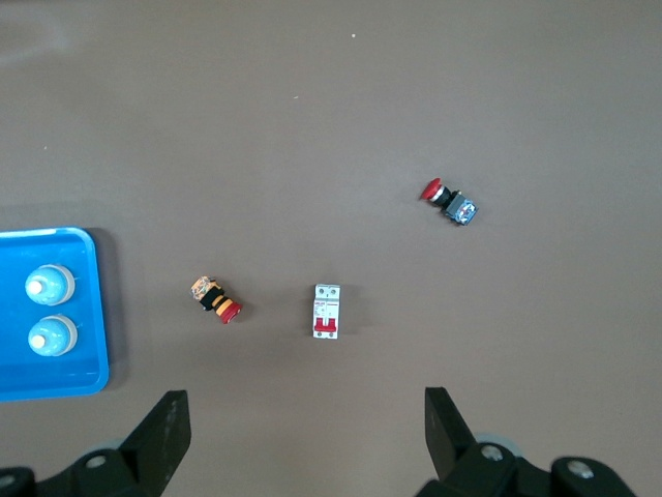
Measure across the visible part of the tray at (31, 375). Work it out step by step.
Physical size ≈ 26.6 cm
Edges: (54, 228), (54, 397)
Size in the image = 397 - 228 = 169 px
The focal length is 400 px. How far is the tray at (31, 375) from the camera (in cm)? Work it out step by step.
Distance = focal length · physical size / size in the image = 400 · 26.6 / 169 = 63.0 cm
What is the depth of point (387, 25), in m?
0.602
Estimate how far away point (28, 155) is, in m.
0.629
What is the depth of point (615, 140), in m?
0.601
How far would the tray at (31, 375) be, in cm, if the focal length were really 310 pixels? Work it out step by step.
Distance = focal length · physical size / size in the image = 310 · 26.6 / 169 = 48.8 cm
